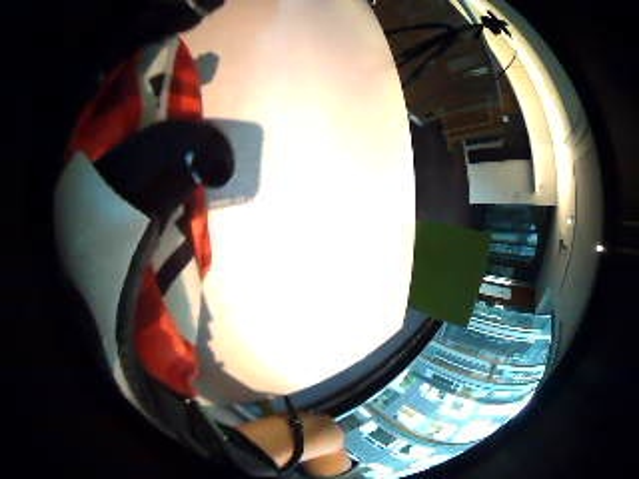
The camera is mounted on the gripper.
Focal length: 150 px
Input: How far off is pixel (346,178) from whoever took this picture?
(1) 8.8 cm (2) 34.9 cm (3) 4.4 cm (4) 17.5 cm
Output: 1
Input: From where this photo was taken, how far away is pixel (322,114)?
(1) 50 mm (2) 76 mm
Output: 2
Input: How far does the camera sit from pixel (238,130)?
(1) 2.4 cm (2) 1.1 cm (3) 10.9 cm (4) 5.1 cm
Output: 4
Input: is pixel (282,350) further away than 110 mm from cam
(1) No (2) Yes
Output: 1
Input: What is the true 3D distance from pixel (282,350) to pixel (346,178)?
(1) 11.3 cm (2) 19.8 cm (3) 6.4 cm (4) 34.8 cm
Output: 1
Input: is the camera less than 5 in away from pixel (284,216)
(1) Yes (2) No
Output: 1
